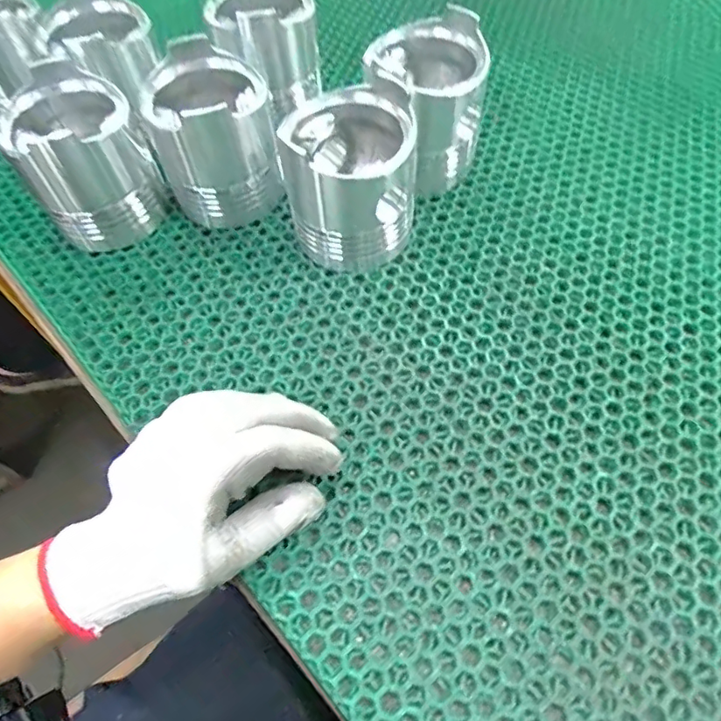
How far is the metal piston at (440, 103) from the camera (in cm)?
40.1
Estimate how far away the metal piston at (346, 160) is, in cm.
36.7
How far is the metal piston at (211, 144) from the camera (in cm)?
39.7
